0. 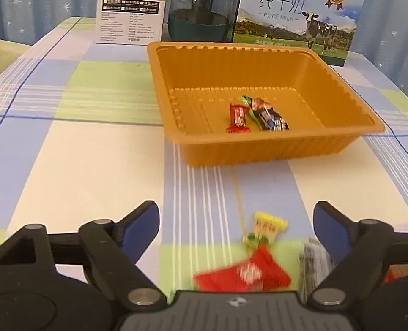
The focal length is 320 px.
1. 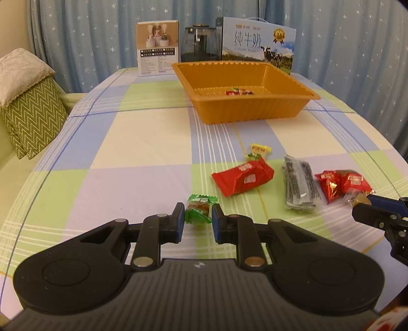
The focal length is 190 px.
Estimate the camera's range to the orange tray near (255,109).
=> 31.6 cm
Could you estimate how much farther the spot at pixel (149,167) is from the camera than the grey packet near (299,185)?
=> 4.9 cm
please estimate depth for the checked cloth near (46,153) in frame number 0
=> 32.7 cm
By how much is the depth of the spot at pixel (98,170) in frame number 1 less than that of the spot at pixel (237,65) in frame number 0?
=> 21.8 cm
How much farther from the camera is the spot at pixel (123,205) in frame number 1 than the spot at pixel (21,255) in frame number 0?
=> 11.3 cm
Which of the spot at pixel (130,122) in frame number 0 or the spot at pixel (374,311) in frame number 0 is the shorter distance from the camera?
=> the spot at pixel (374,311) in frame number 0
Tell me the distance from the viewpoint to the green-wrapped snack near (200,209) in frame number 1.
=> 15.7 cm
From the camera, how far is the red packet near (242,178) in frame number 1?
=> 20.4 cm
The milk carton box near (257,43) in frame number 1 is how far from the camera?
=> 52.7 cm
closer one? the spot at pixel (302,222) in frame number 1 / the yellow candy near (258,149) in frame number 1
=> the spot at pixel (302,222) in frame number 1
